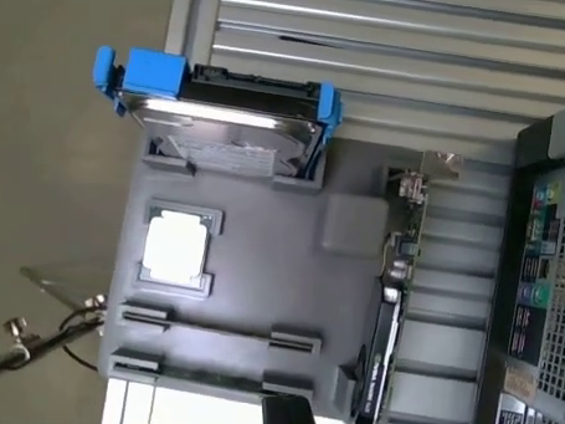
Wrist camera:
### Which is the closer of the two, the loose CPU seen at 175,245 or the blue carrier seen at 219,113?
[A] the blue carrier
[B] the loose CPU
A

